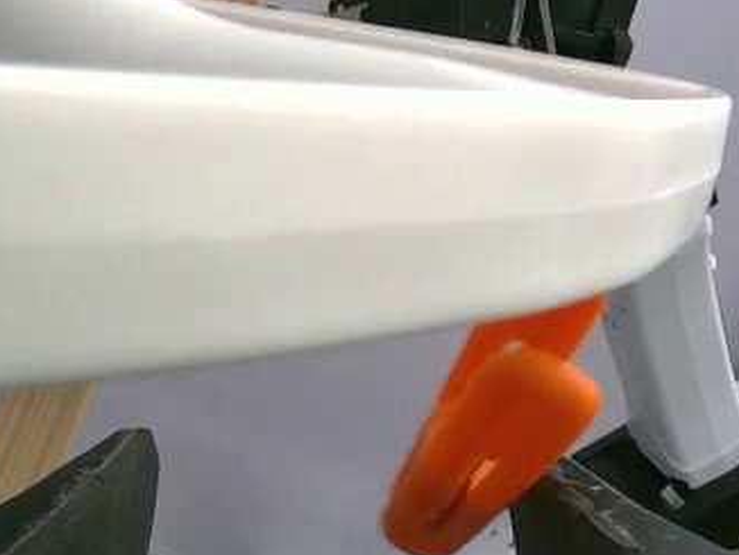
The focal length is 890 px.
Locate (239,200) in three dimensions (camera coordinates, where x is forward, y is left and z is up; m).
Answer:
(0.066, 0.010, 0.006)

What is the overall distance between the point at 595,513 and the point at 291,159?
0.07 metres

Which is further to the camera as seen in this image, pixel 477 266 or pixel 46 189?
pixel 477 266

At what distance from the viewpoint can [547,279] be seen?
0.09 m

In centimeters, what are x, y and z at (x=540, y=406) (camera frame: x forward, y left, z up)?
(11.6, -2.2, -1.7)

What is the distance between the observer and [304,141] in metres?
0.07

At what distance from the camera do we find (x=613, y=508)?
0.11m

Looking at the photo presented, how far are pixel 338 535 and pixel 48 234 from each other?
0.81m

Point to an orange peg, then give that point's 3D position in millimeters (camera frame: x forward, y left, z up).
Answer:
(493, 436), at (118, -17, -21)

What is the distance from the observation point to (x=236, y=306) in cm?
6.9

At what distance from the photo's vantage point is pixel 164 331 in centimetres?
6.6

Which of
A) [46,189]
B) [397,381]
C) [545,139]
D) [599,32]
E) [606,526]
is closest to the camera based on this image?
[46,189]

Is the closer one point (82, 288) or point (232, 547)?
point (82, 288)

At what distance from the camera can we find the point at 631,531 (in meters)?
0.10

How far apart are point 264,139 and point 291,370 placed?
0.74 meters

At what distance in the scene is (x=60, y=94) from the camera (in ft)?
0.19

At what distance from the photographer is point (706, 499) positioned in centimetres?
50.8
